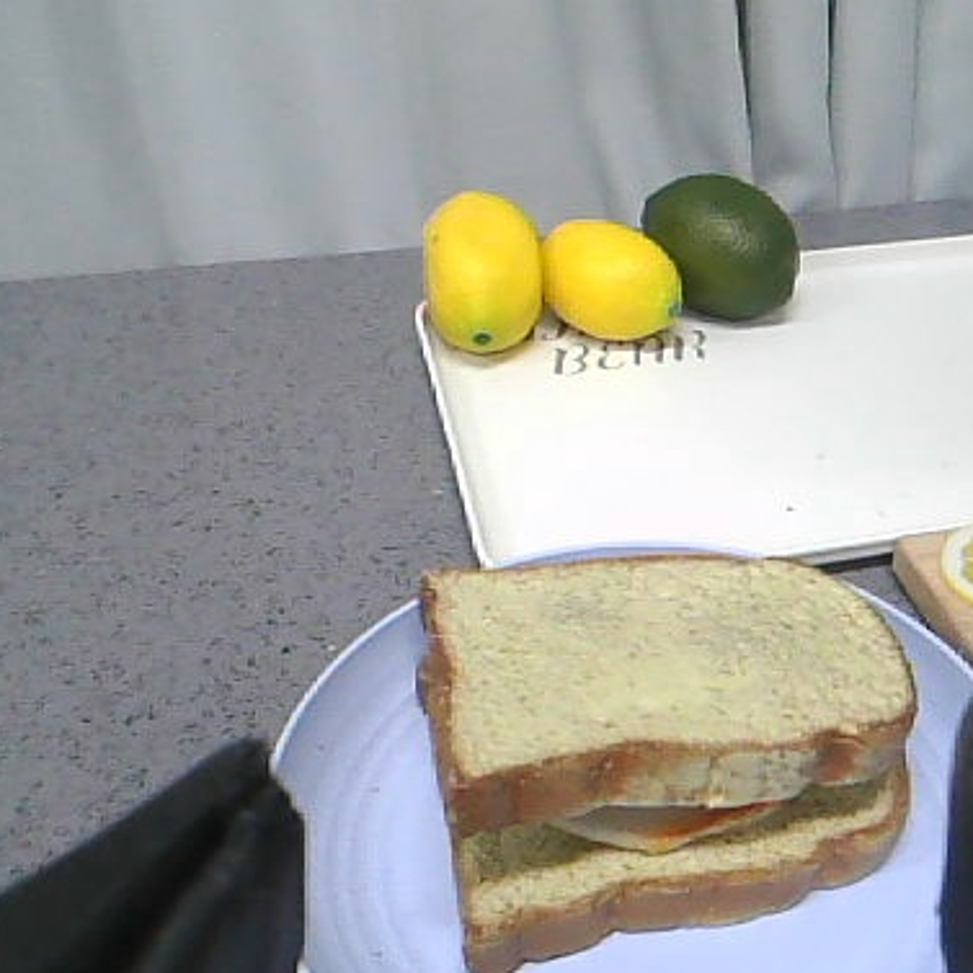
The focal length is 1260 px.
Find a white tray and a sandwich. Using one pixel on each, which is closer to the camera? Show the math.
White tray: at (834, 427), depth ≈ 58.1 cm
Sandwich: at (667, 731), depth ≈ 33.7 cm
Compare the depths: 33.7 < 58.1
Answer: sandwich
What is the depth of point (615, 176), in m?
0.752
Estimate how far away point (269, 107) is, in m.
0.671
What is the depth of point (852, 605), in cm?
40.4
